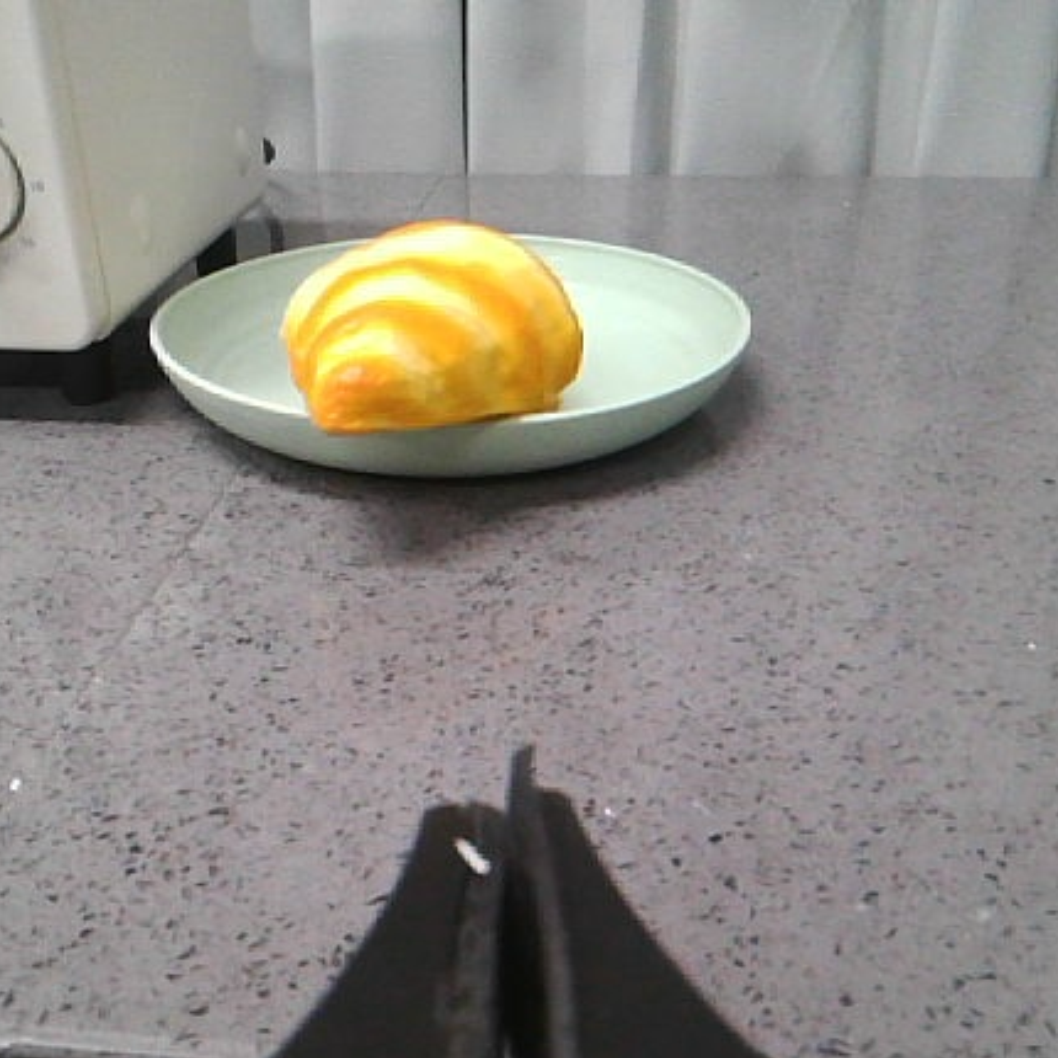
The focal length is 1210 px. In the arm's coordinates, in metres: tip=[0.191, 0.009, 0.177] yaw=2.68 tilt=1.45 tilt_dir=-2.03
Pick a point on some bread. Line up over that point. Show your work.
Bread: pixel (431, 328)
Spot straight below the gripper: below the image
Error right in the image ≈ -0.014 m
Error up in the image ≈ 0.202 m
Image right, in the arm's axes = (cos(yaw), sin(yaw)) = (cos(2.68), sin(2.68)) = (-0.895, 0.445)
Image up, in the arm's axes = (-sin(yaw), cos(yaw)) = (-0.445, -0.895)
Move = error right × image right + error up × image up = -0.014 × (-0.895, 0.445) + 0.202 × (-0.445, -0.895) = (-0.077, -0.187) m
Target = tip + move = (0.191, 0.009) + (-0.077, -0.187) = (0.114, -0.178) m
Distance to move = √((-0.077)² + (-0.187)²) = 0.202 m
Lined up before moving (within 0.02 m)? 0.202 ≥ 0.02, so no
